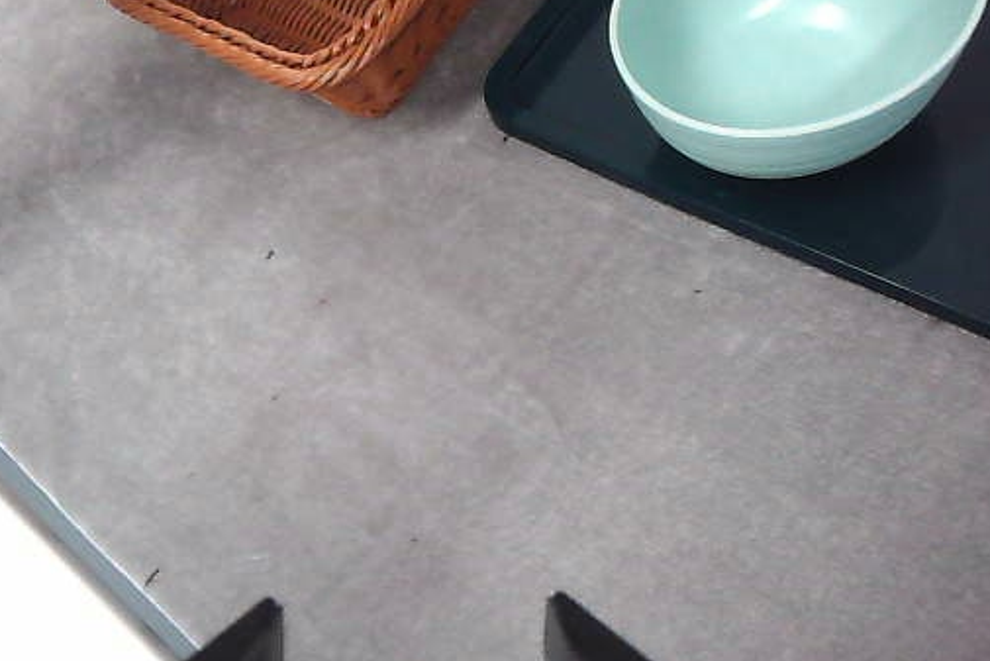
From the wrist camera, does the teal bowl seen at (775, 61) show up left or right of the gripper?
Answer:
Right.
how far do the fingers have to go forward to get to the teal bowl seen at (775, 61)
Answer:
279 mm.
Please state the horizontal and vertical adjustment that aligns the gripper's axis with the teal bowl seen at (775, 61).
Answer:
Right: 146 mm and up: 75 mm.
